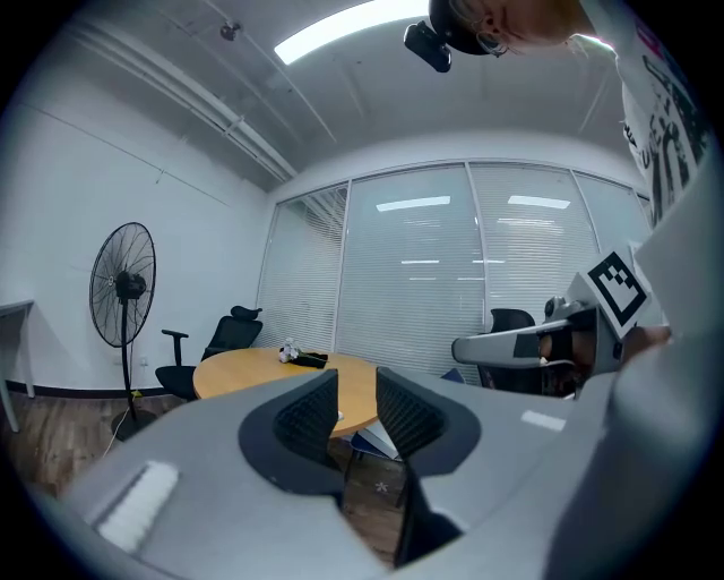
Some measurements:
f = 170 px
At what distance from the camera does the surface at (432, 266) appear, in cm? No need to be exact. approximately 118 centimetres
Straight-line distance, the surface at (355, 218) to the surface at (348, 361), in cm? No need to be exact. approximately 123 centimetres
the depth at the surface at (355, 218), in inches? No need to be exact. approximately 60 inches
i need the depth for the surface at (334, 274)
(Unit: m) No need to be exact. approximately 1.49 metres
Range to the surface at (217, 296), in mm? approximately 1548 millimetres
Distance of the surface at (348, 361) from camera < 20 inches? no
